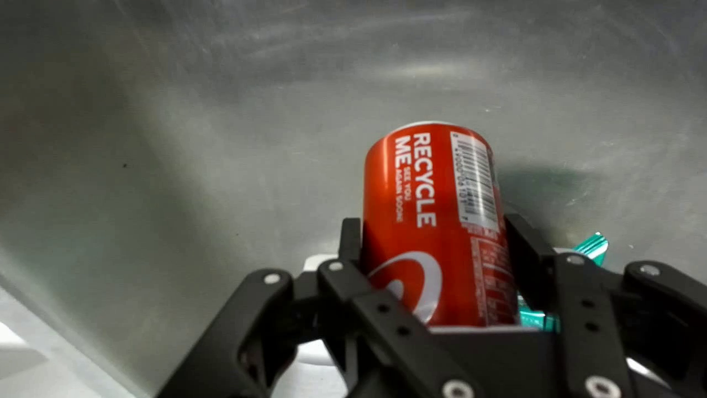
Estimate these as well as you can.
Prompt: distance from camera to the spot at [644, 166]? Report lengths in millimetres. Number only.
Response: 232

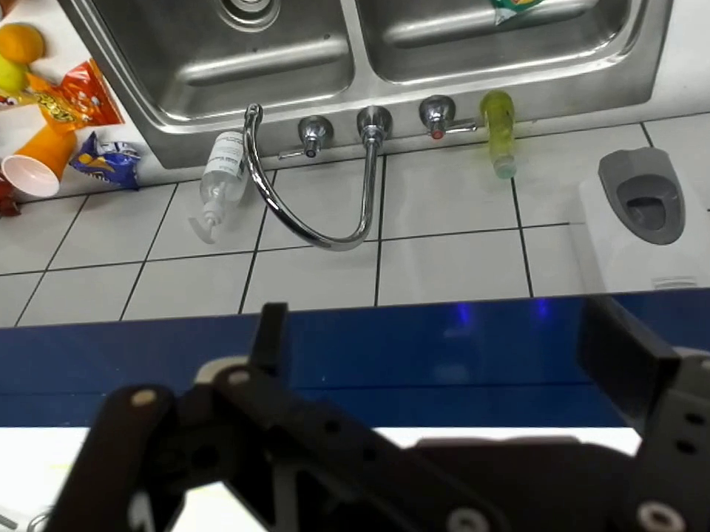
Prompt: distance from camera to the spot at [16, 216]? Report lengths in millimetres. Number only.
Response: 1081

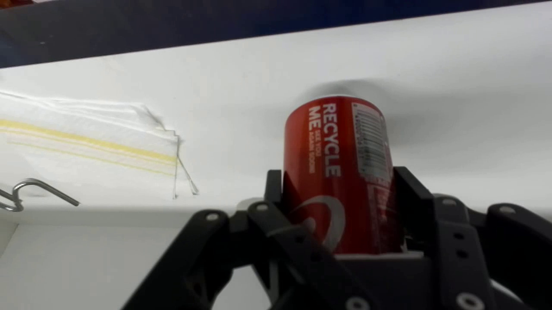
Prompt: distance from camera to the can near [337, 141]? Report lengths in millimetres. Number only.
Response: 144

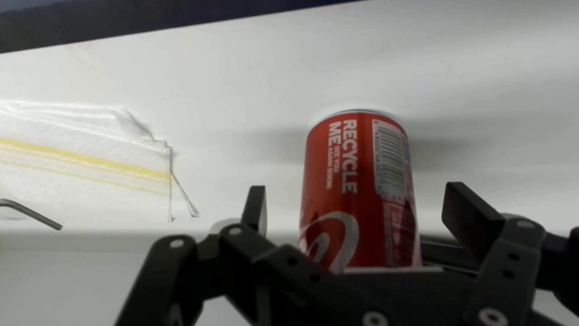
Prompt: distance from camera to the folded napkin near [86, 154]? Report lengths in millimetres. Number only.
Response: 231

